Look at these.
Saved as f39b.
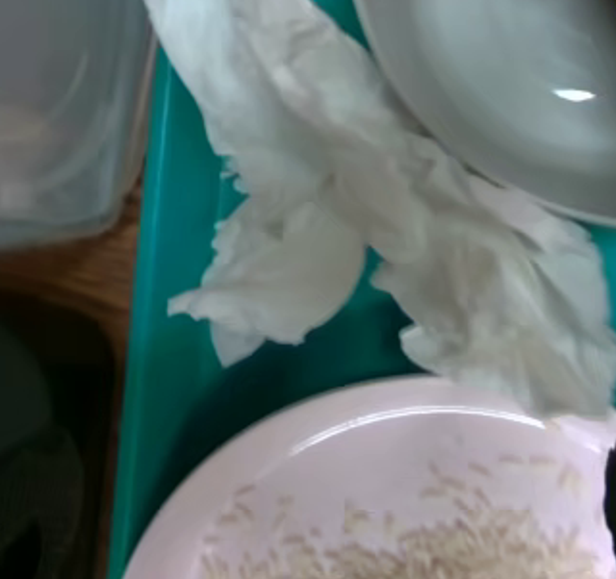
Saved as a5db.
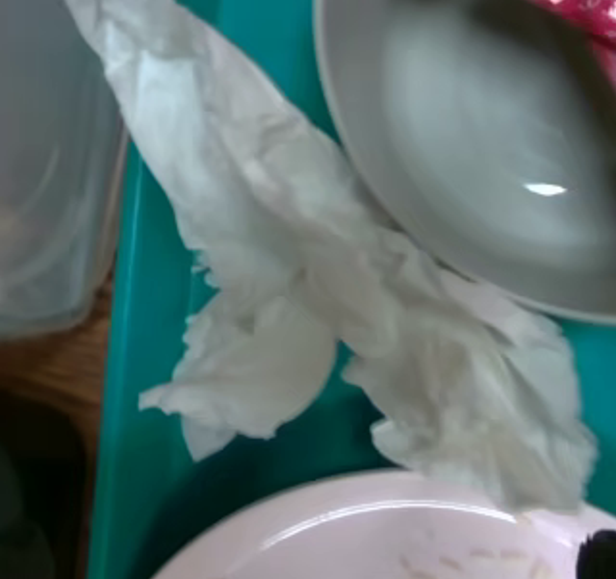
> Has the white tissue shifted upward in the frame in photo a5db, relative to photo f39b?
no
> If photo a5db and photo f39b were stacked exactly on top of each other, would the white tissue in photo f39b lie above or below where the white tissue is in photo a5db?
above
